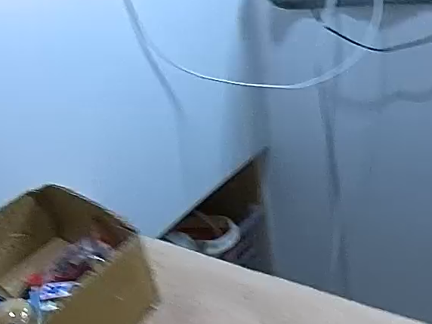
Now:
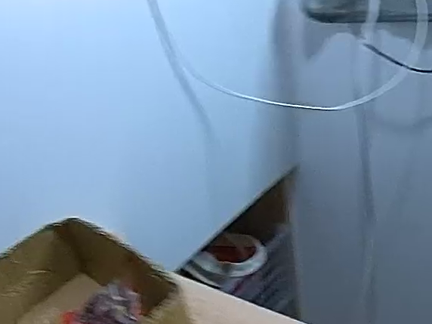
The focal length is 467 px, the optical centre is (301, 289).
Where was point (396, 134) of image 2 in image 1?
[359, 112]
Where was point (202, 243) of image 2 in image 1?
[175, 219]
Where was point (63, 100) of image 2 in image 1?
[42, 81]
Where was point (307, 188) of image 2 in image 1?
[278, 169]
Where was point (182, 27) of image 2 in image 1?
[152, 15]
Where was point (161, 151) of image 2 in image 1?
[133, 130]
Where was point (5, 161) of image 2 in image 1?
out of view
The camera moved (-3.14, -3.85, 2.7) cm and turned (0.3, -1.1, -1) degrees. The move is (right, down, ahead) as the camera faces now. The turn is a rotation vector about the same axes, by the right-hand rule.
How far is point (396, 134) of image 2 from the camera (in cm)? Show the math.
Same point in image 1: (359, 112)
Lens distortion: too large to triangulate
Depth by eye ≈ 62.8 cm
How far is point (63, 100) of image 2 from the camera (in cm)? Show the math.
Same point in image 1: (42, 81)
Lens distortion: too large to triangulate
Depth by eye ≈ 36.4 cm
